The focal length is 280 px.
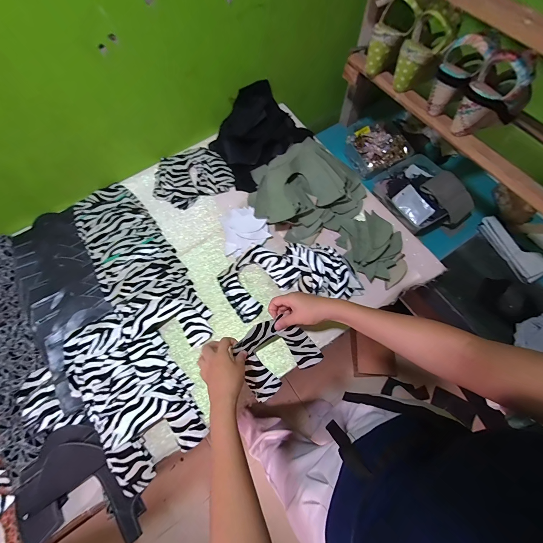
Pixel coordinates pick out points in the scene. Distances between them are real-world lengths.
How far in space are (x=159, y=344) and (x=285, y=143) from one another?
55.0 centimetres

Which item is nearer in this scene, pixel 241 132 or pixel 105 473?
pixel 105 473

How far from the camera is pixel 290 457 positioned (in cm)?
66.4

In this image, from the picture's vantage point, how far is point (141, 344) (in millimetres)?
529

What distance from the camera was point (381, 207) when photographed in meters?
0.64

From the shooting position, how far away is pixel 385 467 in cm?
35.9

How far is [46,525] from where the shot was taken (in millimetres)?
435

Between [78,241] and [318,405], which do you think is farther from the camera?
[318,405]

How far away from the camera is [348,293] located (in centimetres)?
57.2

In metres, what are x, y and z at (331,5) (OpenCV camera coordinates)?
(0.149, -0.666, 0.689)

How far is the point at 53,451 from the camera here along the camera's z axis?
0.47 m

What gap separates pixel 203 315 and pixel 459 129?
656 millimetres

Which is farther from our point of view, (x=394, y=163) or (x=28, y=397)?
(x=394, y=163)

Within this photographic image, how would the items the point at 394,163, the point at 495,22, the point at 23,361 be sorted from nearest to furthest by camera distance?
the point at 495,22
the point at 23,361
the point at 394,163

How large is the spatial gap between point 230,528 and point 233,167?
678 mm

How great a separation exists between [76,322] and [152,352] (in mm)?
167

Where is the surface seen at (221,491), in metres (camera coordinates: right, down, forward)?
(-0.058, 0.253, 0.315)

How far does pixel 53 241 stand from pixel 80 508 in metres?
0.52

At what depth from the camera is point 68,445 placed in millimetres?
472

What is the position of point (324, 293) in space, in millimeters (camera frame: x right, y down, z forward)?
(111, 45, 577)

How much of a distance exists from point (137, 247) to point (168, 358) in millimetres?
254

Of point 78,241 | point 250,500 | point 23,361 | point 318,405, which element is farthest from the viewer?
point 318,405

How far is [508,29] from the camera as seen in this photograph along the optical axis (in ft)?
1.45
